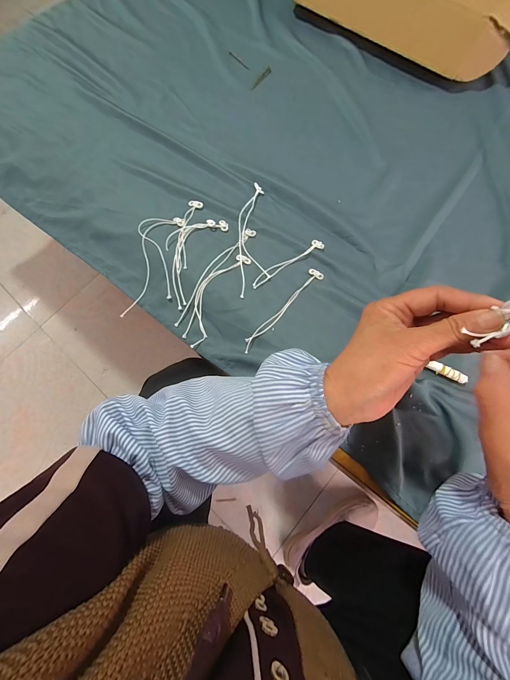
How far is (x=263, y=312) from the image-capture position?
40.5cm

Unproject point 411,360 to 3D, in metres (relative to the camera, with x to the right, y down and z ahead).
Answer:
(0.110, 0.014, 0.198)

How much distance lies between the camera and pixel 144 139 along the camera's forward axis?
1.724 ft

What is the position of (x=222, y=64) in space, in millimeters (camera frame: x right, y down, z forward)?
(-69, -575, 585)

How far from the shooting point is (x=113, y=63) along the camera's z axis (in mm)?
598

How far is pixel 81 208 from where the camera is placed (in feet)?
1.576

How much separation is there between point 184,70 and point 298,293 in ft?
1.851

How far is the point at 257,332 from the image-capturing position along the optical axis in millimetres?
395

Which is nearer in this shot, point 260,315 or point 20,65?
point 260,315

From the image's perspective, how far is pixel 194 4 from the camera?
2.111 feet

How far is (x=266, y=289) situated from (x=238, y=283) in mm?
44

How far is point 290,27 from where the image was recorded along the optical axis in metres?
0.602

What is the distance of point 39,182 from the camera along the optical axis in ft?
1.641

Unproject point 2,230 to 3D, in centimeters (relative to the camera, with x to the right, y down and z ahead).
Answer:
(-98.2, -42.7, 109.0)

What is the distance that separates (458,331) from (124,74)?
0.793m

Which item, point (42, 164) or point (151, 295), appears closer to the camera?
point (151, 295)

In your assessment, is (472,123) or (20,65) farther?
(20,65)

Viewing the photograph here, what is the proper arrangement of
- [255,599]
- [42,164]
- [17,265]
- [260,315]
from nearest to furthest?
1. [255,599]
2. [260,315]
3. [42,164]
4. [17,265]

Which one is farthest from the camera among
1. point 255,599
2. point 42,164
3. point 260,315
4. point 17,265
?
point 17,265

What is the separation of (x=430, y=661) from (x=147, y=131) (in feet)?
2.669

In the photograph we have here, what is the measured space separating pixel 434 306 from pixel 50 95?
0.797 metres

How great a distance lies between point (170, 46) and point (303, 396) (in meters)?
0.820

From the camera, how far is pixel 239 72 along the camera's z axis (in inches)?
22.78
